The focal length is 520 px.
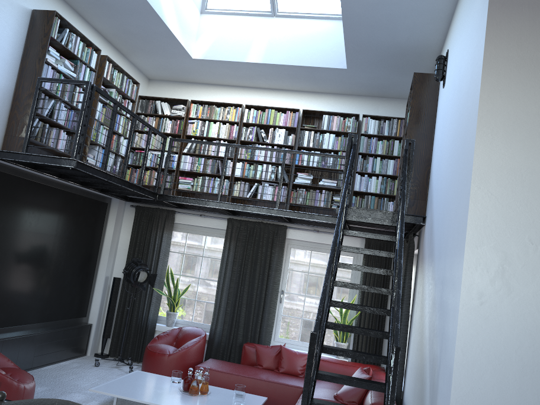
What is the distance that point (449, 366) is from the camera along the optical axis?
3.15 meters

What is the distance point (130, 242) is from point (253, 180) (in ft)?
7.25

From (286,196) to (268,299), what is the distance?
1.53m

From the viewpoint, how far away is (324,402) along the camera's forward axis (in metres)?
3.88

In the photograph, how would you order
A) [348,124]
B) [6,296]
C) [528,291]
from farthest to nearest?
[348,124]
[6,296]
[528,291]

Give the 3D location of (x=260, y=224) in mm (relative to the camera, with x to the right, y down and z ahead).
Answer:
(-149, 335, 7965)

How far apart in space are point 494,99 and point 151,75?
6449mm

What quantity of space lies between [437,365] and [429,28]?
3.66 metres

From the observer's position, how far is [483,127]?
3182 millimetres

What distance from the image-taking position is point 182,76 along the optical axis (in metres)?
8.38

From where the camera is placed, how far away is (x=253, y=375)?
677cm

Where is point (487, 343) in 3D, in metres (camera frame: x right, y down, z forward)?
(1.22, 0.79, 3.01)

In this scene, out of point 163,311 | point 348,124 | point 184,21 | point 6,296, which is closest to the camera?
point 6,296

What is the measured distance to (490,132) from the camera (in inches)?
125

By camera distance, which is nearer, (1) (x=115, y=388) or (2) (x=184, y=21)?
(1) (x=115, y=388)

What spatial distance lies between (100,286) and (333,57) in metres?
4.91

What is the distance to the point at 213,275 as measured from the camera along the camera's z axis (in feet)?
27.0

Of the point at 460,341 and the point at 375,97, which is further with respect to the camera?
the point at 375,97

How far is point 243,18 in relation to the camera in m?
7.48

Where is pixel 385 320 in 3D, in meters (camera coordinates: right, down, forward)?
(1.65, 1.67, 7.55)

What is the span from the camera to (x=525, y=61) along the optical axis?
319 centimetres

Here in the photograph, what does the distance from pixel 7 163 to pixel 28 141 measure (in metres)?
0.49

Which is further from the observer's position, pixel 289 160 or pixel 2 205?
pixel 289 160
